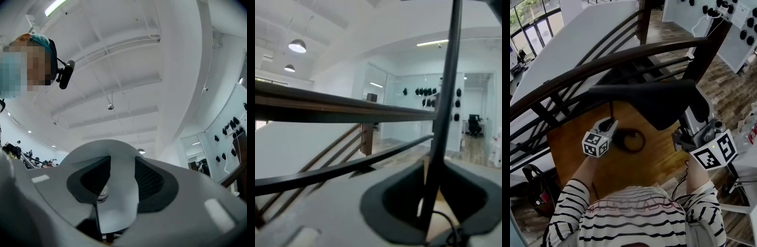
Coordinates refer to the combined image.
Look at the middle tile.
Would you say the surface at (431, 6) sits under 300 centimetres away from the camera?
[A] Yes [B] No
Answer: A
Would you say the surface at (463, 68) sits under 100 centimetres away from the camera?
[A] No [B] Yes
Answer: A
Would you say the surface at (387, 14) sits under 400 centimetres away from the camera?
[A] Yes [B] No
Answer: A
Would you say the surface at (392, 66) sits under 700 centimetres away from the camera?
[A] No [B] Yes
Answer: B
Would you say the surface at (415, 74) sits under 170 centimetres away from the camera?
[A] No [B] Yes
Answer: A
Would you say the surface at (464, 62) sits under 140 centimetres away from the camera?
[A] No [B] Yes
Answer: A
